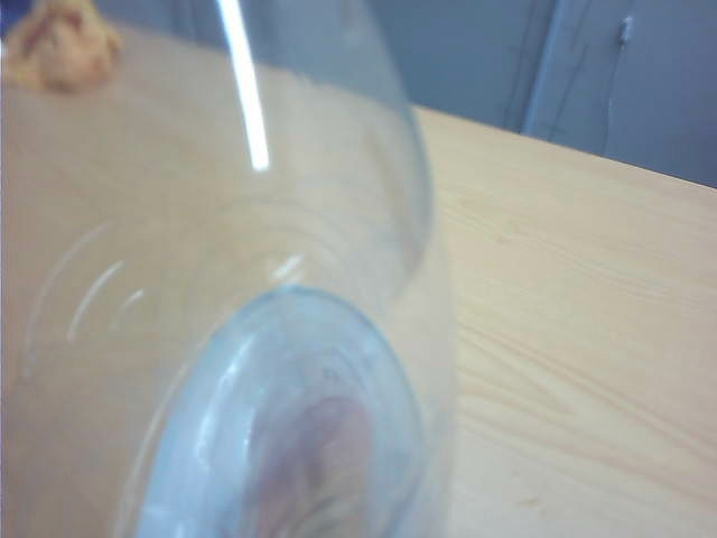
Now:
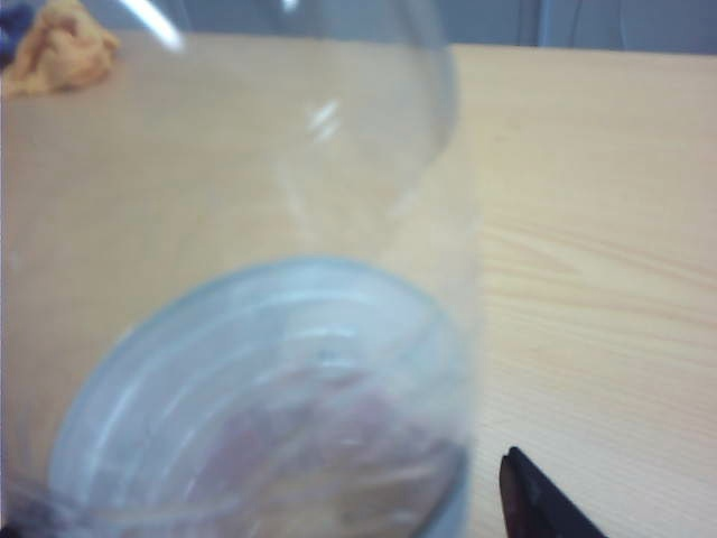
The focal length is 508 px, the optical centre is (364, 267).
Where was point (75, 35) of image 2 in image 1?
[79, 31]
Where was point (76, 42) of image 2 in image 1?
[79, 38]
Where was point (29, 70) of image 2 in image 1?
[21, 56]
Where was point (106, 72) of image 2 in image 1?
[106, 75]
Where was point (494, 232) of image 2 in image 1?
[492, 349]
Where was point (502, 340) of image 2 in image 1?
[495, 483]
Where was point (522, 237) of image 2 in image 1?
[519, 359]
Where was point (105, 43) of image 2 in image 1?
[109, 43]
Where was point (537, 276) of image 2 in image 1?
[531, 410]
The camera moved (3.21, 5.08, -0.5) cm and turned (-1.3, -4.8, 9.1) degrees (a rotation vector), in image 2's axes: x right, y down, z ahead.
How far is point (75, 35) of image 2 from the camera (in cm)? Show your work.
Same point in image 1: (79, 31)
Lens distortion: small
Without the rotation = (79, 31) rotated by (1.3, 4.8, -9.1) degrees = (97, 71)
Parallax in y = 71 - 35 = 36 px
Pixels from centre = 71 - 267 = -196 px
Depth = (focal length × move down - pixels from centre × move ahead) / parallax = (508 × 5.08 - (-196) × (-0.5)) / 36 = (2580.64 - 98) / 36 = 2482.64 / 36 = 69.0 cm
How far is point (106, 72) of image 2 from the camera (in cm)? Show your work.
Same point in image 1: (106, 75)
Lens distortion: small
Without the rotation = (106, 75) rotated by (1.3, 4.8, -9.1) degrees = (129, 108)
Parallax in y = 108 - 72 = 36 px
Pixels from centre = 108 - 267 = -159 px
Depth = (focal length × move down - pixels from centre × move ahead) / parallax = (508 × 5.08 - (-159) × (-0.5)) / 36 = (2580.64 - 79.5) / 36 = 2501.14 / 36 = 69.5 cm
